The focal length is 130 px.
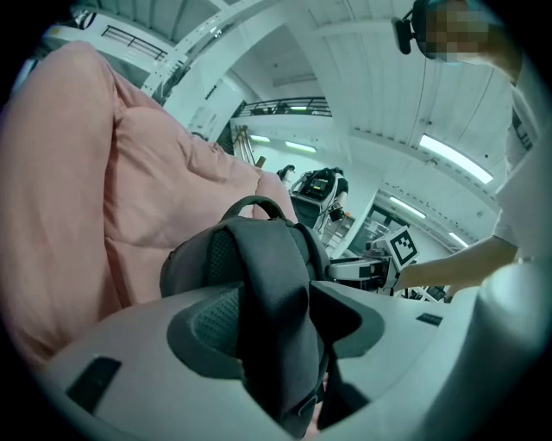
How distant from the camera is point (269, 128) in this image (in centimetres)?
410.9

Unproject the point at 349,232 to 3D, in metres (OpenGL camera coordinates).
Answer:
(1.879, -0.396, -3.122)

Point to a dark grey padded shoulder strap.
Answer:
[272,294]

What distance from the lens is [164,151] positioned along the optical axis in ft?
0.454

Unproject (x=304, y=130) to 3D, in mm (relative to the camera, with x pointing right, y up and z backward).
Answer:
(785, 2493, -3296)

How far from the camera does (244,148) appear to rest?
13.746 feet

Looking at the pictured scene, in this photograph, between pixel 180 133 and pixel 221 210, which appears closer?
pixel 180 133

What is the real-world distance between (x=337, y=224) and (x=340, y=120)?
2430 millimetres

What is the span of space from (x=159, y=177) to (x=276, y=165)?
475.6 cm

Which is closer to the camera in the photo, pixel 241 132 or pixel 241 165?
pixel 241 165

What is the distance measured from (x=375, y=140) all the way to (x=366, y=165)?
127.0 centimetres

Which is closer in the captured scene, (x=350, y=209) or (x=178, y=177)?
(x=178, y=177)

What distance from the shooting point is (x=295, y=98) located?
340.4 centimetres

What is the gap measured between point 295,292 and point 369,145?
3.342 metres

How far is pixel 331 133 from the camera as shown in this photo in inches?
110.51

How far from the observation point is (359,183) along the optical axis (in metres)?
3.150

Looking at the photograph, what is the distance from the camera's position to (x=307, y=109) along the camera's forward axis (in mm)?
3210

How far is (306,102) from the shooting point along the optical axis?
322.9 cm
